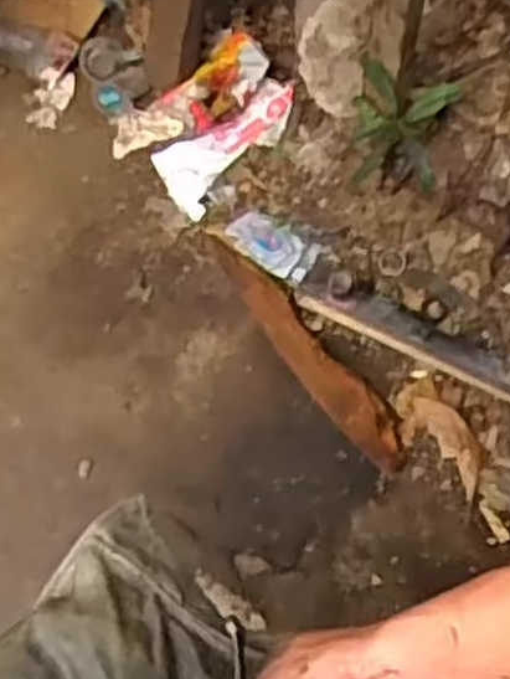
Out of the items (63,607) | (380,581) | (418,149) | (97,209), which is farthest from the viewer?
(97,209)

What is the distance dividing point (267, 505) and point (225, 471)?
0.072 meters

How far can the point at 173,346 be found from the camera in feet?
4.531

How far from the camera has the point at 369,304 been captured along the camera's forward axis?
1314mm

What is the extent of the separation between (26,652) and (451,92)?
0.868 m

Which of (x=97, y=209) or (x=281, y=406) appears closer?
(x=281, y=406)

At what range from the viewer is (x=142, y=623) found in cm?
67.3

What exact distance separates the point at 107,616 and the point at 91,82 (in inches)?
42.77

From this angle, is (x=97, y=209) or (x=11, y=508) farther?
(x=97, y=209)

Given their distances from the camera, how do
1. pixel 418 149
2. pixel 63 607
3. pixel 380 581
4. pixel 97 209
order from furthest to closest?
pixel 97 209 > pixel 418 149 > pixel 380 581 > pixel 63 607

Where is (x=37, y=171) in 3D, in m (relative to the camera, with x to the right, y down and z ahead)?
(-0.319, -0.247, 1.453)

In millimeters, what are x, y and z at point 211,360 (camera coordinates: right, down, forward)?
(-60, 30, 1365)

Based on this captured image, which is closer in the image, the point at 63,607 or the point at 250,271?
the point at 63,607

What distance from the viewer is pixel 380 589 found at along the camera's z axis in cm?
118.6

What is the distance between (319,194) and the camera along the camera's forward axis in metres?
1.430

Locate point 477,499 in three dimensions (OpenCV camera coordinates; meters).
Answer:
(0.293, 0.211, 1.257)

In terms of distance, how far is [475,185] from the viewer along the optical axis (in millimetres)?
1316

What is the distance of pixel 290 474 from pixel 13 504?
0.363m

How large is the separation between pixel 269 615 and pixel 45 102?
87.3 cm

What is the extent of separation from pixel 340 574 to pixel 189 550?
0.194 metres

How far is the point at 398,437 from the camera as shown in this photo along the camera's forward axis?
4.186 ft

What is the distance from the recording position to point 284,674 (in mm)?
498

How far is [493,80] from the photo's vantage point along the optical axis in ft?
4.128
